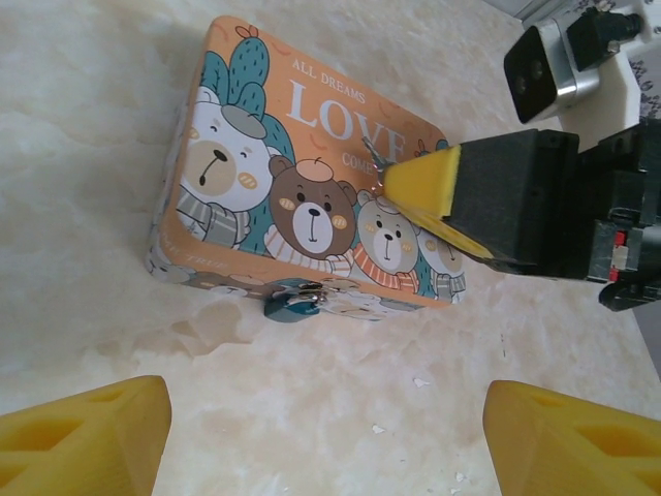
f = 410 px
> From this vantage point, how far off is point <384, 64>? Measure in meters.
0.405
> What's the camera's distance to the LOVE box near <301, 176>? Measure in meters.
0.201
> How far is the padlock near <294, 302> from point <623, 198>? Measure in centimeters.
15.7
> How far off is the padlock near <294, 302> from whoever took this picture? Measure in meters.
0.226
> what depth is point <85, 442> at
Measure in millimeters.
63
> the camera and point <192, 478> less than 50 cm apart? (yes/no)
Yes
